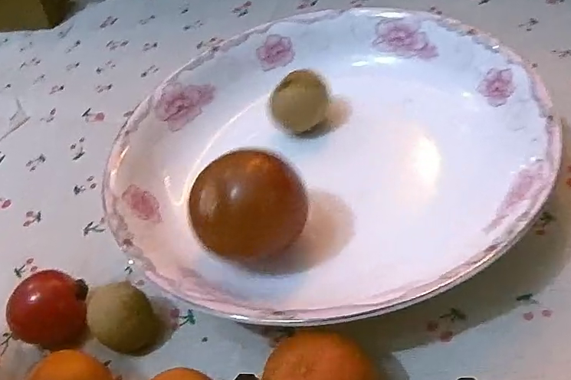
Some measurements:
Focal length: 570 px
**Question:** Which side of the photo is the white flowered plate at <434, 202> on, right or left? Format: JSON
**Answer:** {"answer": "right"}

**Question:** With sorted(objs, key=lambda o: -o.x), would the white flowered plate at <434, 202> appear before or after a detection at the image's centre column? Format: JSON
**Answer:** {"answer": "before"}

